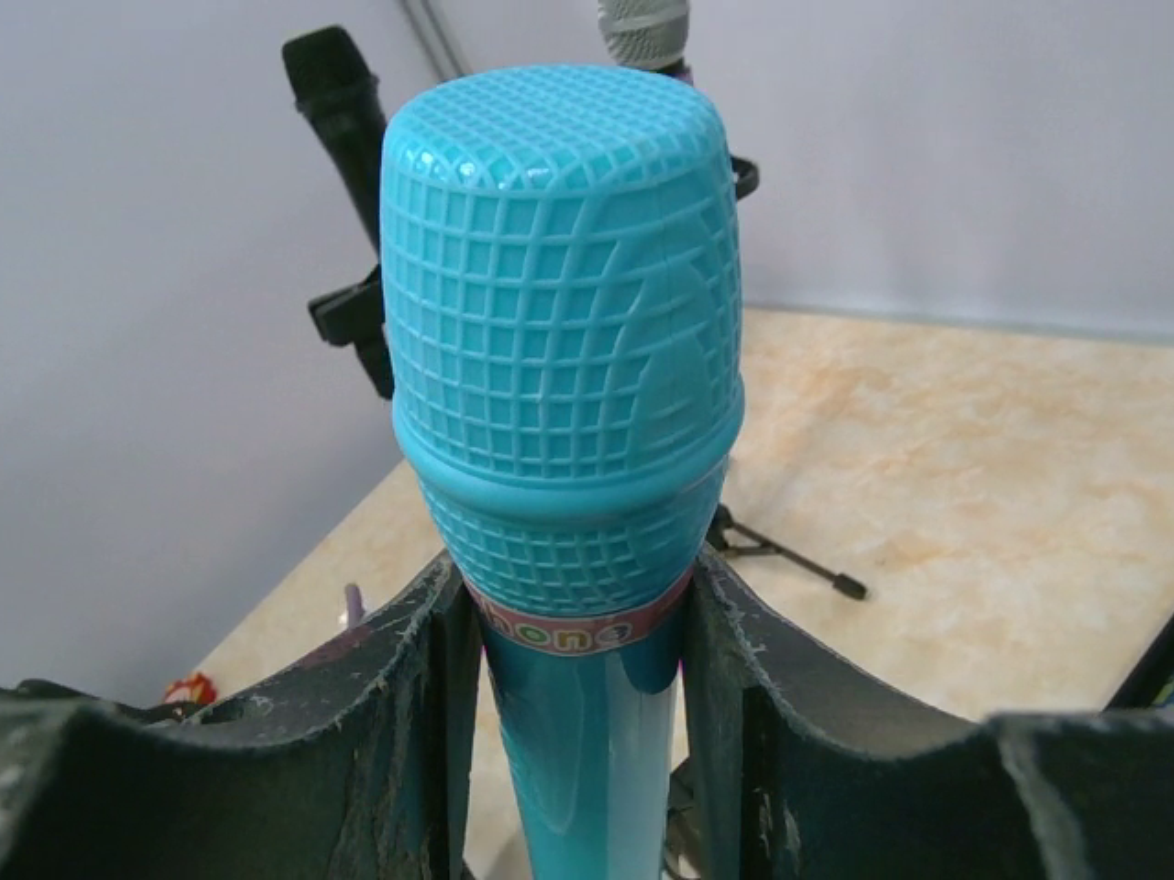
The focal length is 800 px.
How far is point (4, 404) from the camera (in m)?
0.67
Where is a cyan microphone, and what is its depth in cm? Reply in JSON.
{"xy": [558, 193], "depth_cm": 7.0}
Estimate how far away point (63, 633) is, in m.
0.73
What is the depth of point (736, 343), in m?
0.09
